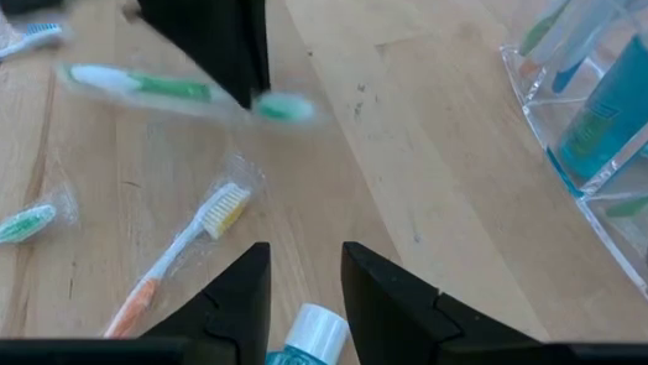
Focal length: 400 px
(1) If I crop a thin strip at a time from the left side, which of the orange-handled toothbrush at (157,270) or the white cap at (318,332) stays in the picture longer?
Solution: The white cap
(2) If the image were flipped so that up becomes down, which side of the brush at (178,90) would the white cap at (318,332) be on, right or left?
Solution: Right
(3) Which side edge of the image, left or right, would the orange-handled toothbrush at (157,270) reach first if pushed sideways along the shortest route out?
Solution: Left
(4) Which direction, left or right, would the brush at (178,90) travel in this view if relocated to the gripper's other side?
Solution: Right
